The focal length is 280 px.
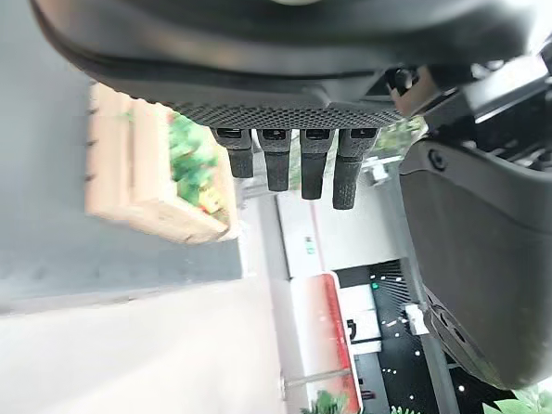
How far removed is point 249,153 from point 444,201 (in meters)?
0.105

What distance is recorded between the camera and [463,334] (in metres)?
0.082

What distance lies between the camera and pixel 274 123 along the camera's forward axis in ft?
0.307

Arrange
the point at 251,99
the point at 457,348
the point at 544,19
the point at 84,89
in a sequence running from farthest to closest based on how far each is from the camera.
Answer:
1. the point at 84,89
2. the point at 457,348
3. the point at 251,99
4. the point at 544,19

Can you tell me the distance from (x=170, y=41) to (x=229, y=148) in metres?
0.093

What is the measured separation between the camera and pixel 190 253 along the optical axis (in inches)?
27.56

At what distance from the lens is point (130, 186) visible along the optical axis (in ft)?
1.414

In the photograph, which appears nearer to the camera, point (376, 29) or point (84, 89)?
point (376, 29)

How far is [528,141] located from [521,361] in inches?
2.17

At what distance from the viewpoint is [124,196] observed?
0.427m

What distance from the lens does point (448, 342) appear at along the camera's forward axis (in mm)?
91

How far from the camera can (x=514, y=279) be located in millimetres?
58

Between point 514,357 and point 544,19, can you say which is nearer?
point 544,19

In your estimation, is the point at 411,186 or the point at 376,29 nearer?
the point at 376,29

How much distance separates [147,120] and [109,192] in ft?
0.422

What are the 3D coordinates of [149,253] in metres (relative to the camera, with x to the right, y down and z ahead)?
(-0.239, 0.089, 0.546)

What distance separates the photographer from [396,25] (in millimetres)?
43

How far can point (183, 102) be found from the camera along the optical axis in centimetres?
6.7

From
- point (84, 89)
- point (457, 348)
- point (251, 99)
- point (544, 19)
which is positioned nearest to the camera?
point (544, 19)

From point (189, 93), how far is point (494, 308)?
0.087 m

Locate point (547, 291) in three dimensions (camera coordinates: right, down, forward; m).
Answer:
(0.057, 0.018, 0.055)

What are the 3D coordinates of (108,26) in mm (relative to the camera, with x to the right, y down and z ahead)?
(-27, -29, 48)
